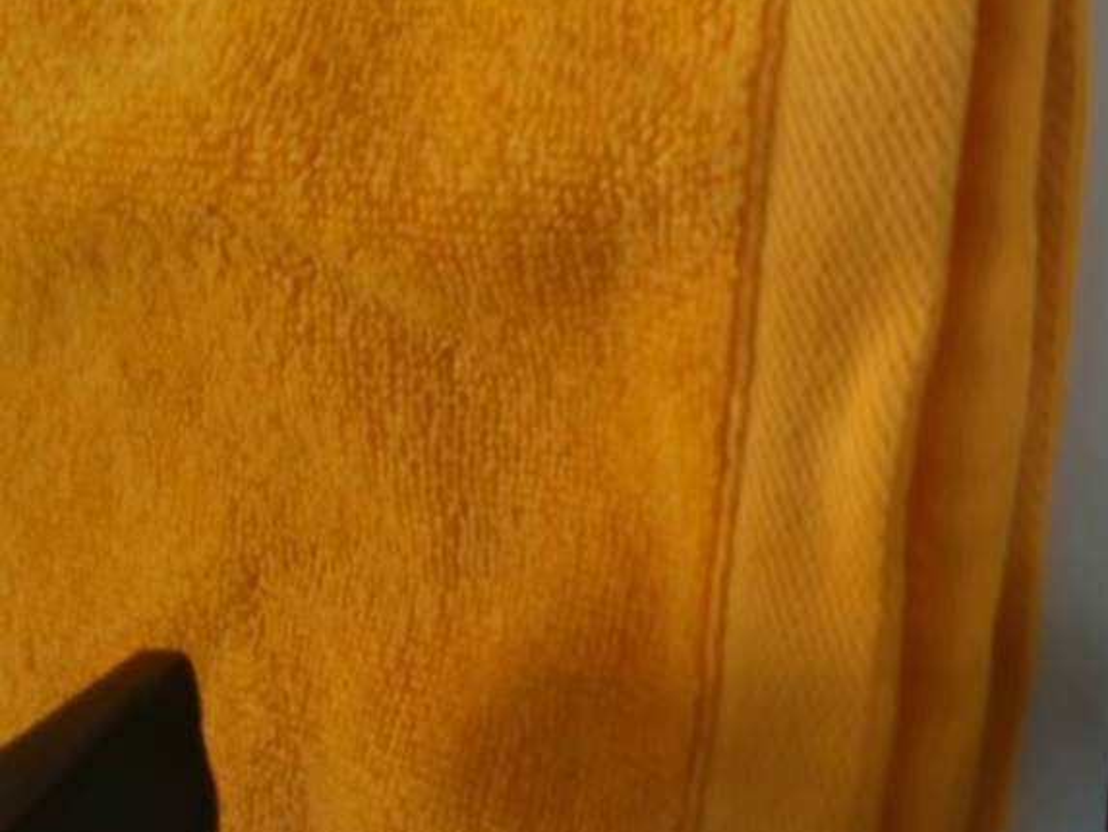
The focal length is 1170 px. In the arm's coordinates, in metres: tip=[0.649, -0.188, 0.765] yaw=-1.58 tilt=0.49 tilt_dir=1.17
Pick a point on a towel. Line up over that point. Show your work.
Towel: pixel (534, 318)
Going straight down, the gripper lands at: (671, 653)
Error right in the picture ≈ -0.017 m
Error up in the picture ≈ 0.035 m
Picture right, in the arm's axes = (cos(yaw), sin(yaw)) = (cos(-1.58), sin(-1.58)) = (-0.009, -1.000)
Picture up, in the arm's axes = (-sin(yaw), cos(yaw)) = (1.000, -0.009)
Move = error right × picture right + error up × picture up = -0.017 × (-0.009, -1.000) + 0.035 × (1.000, -0.009) = (0.035, 0.017) m
Target = tip + move = (0.649, -0.188) + (0.035, 0.017) = (0.684, -0.171) m
Distance to move = √(0.035² + 0.017²) = 0.039 m
Already lined up (within 0.02 m)? 0.039 ≥ 0.02, so no
